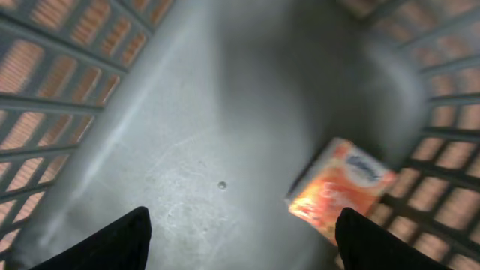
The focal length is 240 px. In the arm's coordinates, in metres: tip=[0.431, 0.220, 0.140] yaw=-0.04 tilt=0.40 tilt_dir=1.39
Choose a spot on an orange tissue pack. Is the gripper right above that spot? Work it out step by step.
Orange tissue pack: at (346, 182)
Going straight down, the gripper lands at: (232, 165)
Offset right in the image ≈ 0.086 m
Offset up in the image ≈ -0.008 m
Image right, in the arm's axes = (cos(yaw), sin(yaw)) = (cos(-0.04), sin(-0.04)) = (0.999, -0.040)
Image up, in the arm's axes = (-sin(yaw), cos(yaw)) = (0.040, 0.999)
Move = offset right * image right + offset up * image up = 0.086 * (0.999, -0.040) + (-0.008) * (0.040, 0.999) = (0.086, -0.011) m
Target = tip + move = (0.431, 0.220) + (0.086, -0.011) = (0.517, 0.209) m
Length of the move = sqrt(0.086^2 + (-0.011)^2) = 0.087 m
Lined up (within 0.02 m)? 0.087 >= 0.02, so no
